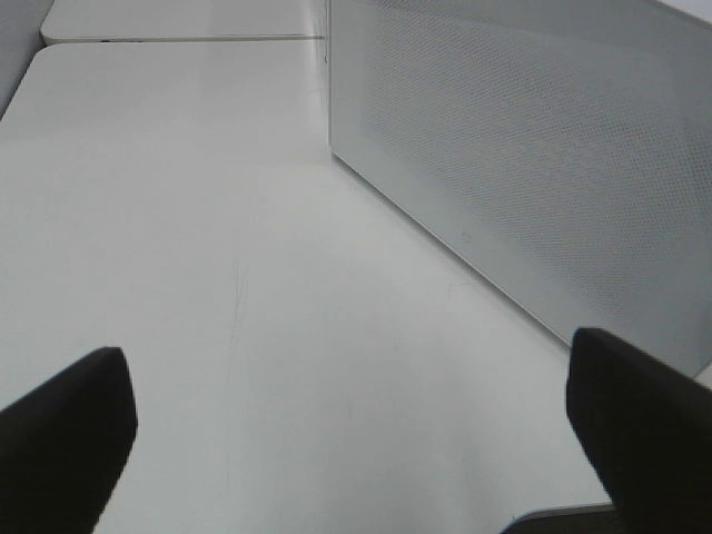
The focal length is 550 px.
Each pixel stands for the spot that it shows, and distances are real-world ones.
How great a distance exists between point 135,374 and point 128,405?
0.297m

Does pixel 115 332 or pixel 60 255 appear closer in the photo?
pixel 115 332

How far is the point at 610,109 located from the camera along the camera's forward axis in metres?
0.294

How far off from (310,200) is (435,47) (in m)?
0.192

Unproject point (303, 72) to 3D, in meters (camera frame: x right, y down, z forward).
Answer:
(-0.061, -0.202, 0.653)

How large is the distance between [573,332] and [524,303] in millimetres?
44

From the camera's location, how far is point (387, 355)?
404 millimetres

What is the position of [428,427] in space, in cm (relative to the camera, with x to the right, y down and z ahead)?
(5.0, 12.4, 36.9)

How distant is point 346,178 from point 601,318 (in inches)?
10.33

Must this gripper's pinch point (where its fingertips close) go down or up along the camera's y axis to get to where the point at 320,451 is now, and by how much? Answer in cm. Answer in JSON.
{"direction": "down", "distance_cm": 10.3}

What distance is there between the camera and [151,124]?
1.903ft

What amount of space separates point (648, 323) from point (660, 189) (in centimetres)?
9.1

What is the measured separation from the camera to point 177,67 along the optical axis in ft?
2.139

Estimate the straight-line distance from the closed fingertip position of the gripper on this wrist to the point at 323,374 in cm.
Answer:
27.9

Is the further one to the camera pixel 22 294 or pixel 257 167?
pixel 257 167

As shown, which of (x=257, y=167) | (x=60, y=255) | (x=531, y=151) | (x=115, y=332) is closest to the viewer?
(x=531, y=151)

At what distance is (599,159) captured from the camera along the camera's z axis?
31.3 centimetres

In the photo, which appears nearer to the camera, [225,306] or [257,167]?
[225,306]

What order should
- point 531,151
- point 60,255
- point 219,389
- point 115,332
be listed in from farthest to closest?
point 60,255 > point 115,332 > point 219,389 > point 531,151

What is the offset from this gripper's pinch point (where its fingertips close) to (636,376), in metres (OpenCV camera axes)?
(0.049, -0.008, -0.024)

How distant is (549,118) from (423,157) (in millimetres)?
127

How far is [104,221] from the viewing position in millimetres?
486

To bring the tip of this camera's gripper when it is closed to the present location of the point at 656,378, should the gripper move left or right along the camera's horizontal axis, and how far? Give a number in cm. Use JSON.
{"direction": "right", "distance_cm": 5.2}

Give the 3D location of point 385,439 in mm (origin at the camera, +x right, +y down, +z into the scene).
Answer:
(21, 130, 362)

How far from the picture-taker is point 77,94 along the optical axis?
0.612m

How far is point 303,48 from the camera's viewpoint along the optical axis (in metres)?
0.689

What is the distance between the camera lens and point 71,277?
0.444m
